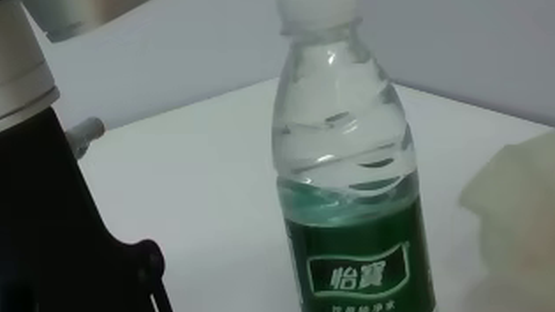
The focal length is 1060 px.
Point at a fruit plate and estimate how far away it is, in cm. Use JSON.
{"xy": [534, 196], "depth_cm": 52.9}
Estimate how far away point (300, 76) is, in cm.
43.1
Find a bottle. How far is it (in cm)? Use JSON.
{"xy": [342, 147], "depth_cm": 42.7}
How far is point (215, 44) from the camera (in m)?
0.95
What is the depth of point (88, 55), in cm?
91.2
